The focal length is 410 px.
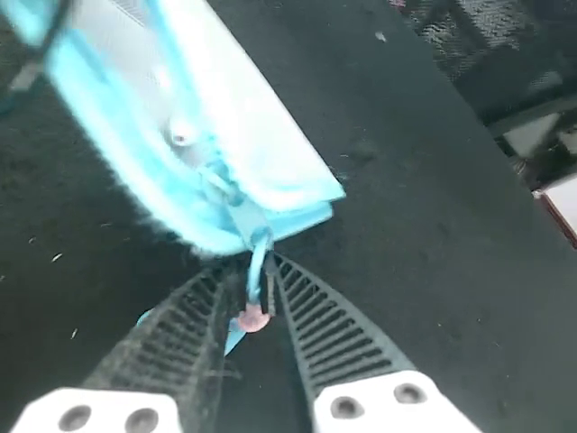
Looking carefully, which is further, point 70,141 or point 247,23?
point 247,23

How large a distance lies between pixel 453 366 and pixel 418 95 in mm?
260

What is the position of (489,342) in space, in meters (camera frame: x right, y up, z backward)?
(0.160, -0.101, -0.319)

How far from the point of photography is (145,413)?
7.5 cm

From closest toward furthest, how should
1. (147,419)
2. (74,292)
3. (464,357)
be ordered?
(147,419) → (74,292) → (464,357)

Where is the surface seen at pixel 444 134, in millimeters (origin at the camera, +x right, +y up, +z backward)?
(159, 76, -406)

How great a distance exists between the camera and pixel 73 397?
7.6cm

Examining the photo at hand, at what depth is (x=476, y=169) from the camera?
40.3 cm

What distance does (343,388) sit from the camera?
0.266ft

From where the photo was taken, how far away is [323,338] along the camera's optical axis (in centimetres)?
9.7

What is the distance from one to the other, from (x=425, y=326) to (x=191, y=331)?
0.24m

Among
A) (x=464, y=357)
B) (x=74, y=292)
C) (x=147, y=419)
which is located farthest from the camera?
(x=464, y=357)

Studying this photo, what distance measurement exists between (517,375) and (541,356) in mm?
37

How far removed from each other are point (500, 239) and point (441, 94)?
163mm

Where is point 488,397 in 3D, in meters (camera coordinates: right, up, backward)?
(0.148, -0.134, -0.296)

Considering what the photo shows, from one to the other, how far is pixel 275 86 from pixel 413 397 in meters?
0.29

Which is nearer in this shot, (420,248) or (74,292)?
(74,292)

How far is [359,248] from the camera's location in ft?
0.99

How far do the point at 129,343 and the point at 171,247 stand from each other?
6.14 inches

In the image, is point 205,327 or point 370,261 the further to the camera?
point 370,261

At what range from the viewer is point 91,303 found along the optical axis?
0.707 feet

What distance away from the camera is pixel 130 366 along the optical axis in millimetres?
87

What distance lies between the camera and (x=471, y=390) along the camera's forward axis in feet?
0.96
